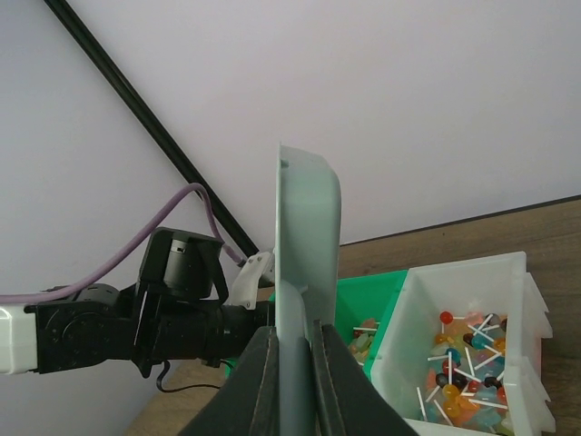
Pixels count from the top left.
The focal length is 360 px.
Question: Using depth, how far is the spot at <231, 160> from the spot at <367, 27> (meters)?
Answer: 0.434

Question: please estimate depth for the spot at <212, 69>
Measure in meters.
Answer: 0.700

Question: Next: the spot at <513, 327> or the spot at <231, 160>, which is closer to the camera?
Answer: spot at <513, 327>

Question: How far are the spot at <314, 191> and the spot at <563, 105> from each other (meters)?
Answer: 0.478

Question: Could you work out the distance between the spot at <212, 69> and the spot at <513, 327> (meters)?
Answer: 0.657

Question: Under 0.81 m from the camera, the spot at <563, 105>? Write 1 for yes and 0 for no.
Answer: 1

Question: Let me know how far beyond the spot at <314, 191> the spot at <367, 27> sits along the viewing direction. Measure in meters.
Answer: 0.382

